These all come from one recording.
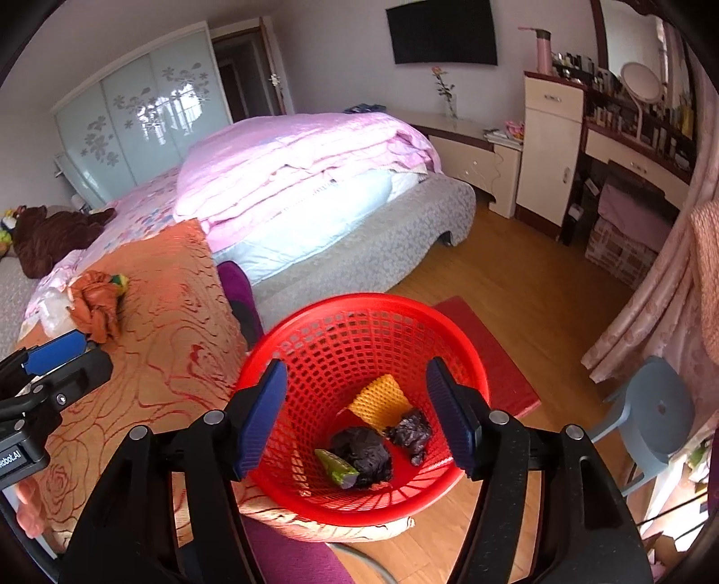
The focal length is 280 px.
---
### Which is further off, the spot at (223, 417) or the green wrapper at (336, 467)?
green wrapper at (336, 467)

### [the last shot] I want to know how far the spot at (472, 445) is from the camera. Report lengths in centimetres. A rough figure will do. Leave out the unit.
7

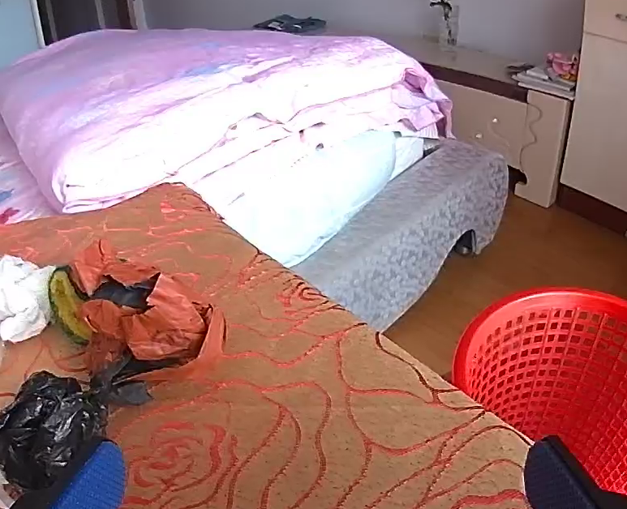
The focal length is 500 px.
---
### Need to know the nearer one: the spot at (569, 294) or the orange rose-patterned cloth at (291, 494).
orange rose-patterned cloth at (291, 494)

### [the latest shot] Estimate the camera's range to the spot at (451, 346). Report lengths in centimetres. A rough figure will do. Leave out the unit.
107

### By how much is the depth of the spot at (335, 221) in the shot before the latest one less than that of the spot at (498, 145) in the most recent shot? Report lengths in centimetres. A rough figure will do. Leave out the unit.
80

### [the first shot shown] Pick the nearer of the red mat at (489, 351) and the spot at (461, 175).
red mat at (489, 351)

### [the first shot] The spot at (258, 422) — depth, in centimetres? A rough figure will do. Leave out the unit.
8

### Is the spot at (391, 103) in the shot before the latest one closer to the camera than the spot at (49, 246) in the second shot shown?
nope

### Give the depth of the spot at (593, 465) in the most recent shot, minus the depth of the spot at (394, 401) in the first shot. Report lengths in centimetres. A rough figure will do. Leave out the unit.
6

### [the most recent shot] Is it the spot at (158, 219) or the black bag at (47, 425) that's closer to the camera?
black bag at (47, 425)

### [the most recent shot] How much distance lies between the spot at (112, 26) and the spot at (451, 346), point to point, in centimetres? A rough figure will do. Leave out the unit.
368

